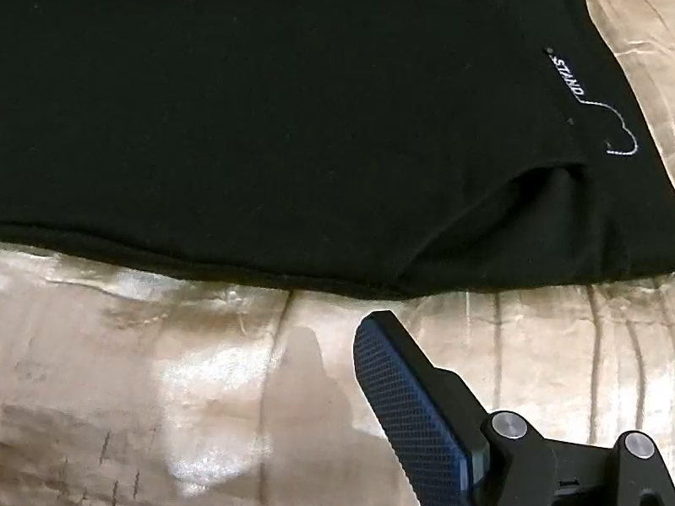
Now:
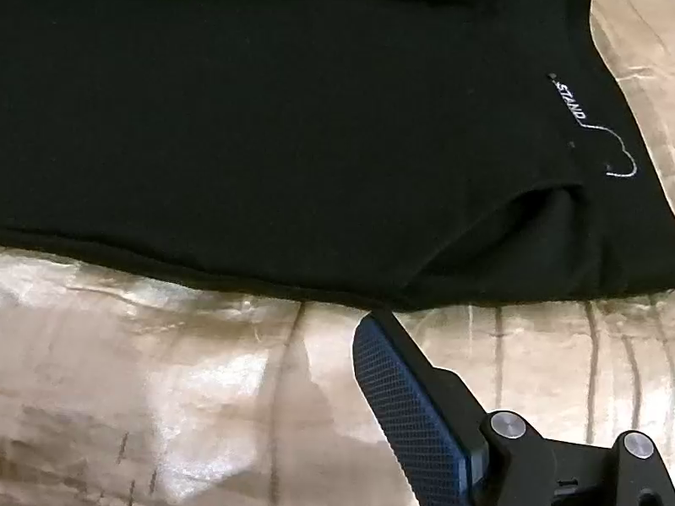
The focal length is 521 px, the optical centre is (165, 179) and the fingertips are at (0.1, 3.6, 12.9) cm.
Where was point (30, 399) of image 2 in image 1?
[11, 397]
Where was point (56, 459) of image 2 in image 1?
[38, 459]
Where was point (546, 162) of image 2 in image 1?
[545, 140]
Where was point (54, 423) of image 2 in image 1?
[35, 423]
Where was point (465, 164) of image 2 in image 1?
[460, 142]
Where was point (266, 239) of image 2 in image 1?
[252, 225]
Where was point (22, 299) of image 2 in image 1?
[1, 294]
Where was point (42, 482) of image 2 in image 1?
[25, 484]
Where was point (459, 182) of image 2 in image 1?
[454, 162]
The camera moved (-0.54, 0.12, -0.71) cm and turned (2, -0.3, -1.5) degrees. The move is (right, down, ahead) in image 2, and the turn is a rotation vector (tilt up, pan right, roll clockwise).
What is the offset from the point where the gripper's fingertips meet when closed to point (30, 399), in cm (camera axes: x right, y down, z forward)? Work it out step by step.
Match in image 1: (11, 397)
Lens distortion: too large to triangulate
Depth by eye ~ 13.9 cm
Right of the camera ~ -3.9 cm
Down from the camera ~ 6.4 cm
From the fingertips = (right, down, depth) - fingertips = (-3.9, 6.4, 13.9) - (0.1, 3.6, 12.9) = (-4.0, 2.8, 1.0) cm
Would the fingertips close on that exact spot? no
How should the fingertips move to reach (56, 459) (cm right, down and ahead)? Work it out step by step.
Match in image 1: (38, 459)
Lens distortion: too large to triangulate
Depth by eye ~ 12.7 cm
Right of the camera ~ -3.0 cm
Down from the camera ~ 7.7 cm
From the fingertips = (right, down, depth) - fingertips = (-3.0, 7.7, 12.7) - (0.1, 3.6, 12.9) = (-3.1, 4.1, -0.2) cm
Would the fingertips close on that exact spot? no
